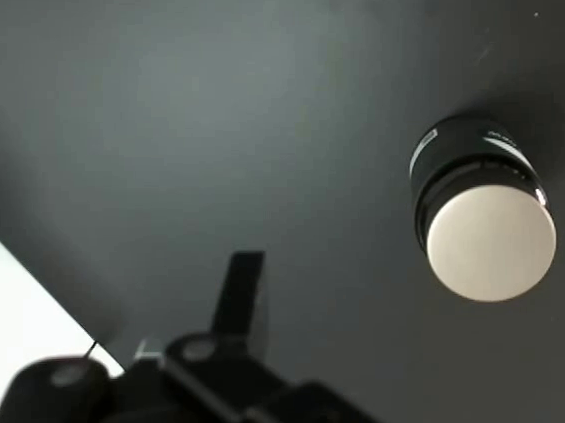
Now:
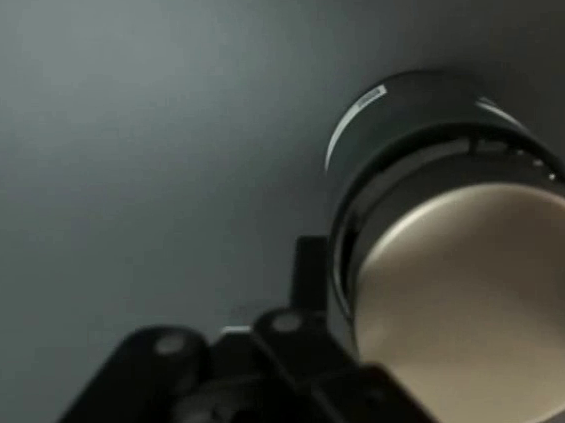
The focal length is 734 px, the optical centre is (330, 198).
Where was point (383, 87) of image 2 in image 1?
[435, 130]
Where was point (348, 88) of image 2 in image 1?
[415, 133]
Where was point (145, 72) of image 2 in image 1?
[298, 140]
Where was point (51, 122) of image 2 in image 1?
[249, 175]
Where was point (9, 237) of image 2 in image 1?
[231, 243]
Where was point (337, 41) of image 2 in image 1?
[405, 106]
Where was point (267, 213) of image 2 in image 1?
[377, 210]
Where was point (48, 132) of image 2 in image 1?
[248, 180]
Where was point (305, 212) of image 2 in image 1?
[400, 207]
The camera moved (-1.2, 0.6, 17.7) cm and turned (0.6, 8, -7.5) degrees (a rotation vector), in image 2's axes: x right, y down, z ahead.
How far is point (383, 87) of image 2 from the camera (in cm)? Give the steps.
Match in image 1: (435, 130)
Lens distortion: small
Without the rotation = (435, 130) rotated by (-0.6, -8, 7.5) degrees = (339, 146)
Disparity in y = 146 − 87 = 59 px
Pixels from centre = 146 − 198 = -52 px
Depth = (focal length × move down − pixels from centre × move ahead) / disparity = (734 × 0.6 − (-52) × 17.7) / 59 = (440.4 − (-920.4)) / 59 = 1360.8 / 59 = 23.1 cm
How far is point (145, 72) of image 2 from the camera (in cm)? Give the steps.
Match in image 1: (298, 140)
Lens distortion: small
Without the rotation = (298, 140) rotated by (-0.6, -8, 7.5) degrees = (202, 136)
Disparity in y = 136 − 72 = 64 px
Pixels from centre = 136 − 198 = -62 px
Depth = (focal length × move down − pixels from centre × move ahead) / disparity = (734 × 0.6 − (-62) × 17.7) / 64 = (440.4 − (-1097.4)) / 64 = 1537.8 / 64 = 24.0 cm
